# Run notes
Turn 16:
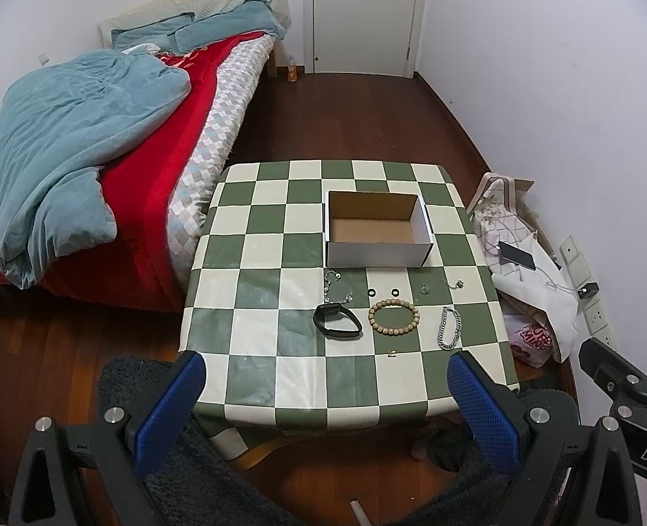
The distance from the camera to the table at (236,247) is 55.3 cm.
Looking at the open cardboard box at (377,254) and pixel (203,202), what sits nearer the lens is the open cardboard box at (377,254).
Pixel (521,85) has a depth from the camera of 90.7 cm.
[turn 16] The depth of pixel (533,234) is 90.3 cm.
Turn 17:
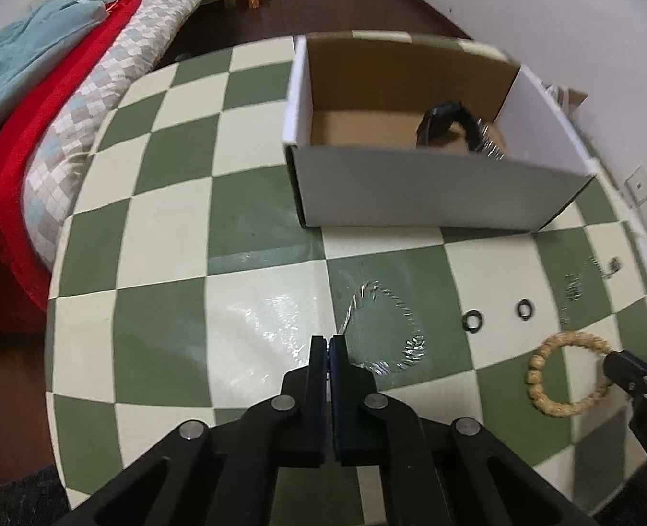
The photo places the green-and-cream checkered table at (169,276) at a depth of 17.7 cm.
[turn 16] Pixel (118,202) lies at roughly 55.0 cm from the camera.
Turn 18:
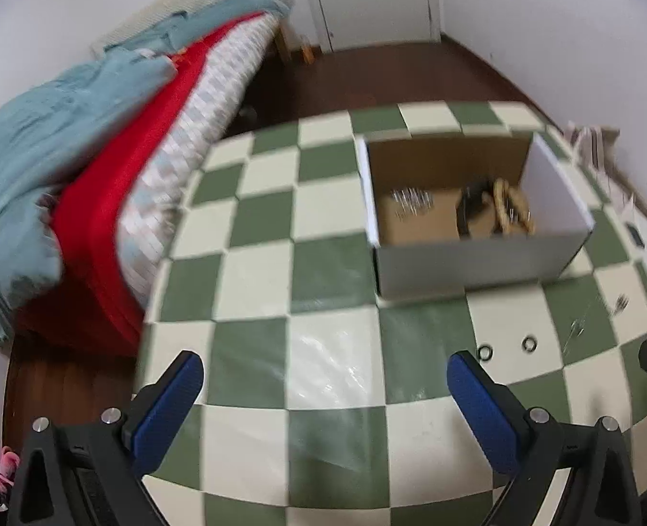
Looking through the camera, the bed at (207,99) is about 58.5 cm away.
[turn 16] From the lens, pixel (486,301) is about 49.1 cm away.
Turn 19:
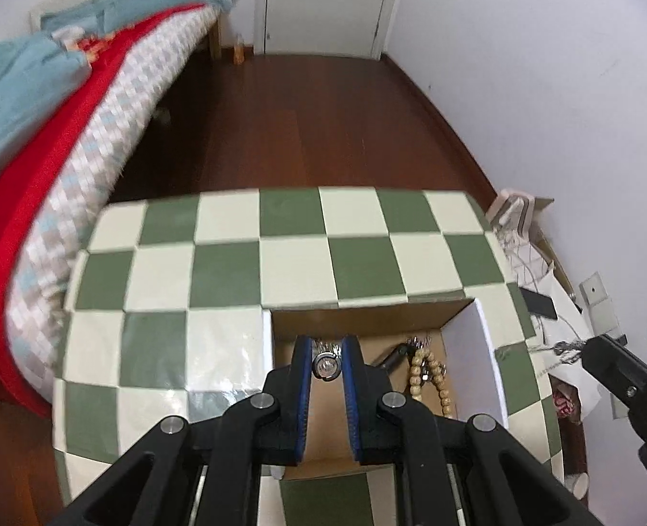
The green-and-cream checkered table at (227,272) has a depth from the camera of 29.9 cm.
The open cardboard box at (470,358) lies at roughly 23.4 cm from the camera.
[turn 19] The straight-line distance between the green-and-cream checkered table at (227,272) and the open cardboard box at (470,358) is 25.7 cm.
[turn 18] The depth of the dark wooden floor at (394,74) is 141.9 cm.
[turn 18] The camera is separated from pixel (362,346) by 22.4 cm.
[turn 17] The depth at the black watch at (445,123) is 19.3 cm.
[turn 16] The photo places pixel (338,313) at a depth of 48.0 cm.
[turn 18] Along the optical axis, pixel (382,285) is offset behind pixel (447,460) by 6.6 cm.
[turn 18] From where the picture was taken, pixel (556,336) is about 18.5 cm away.
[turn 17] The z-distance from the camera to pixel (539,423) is 12.9 cm.
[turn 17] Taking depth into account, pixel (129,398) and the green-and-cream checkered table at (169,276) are 8.8 cm apart.
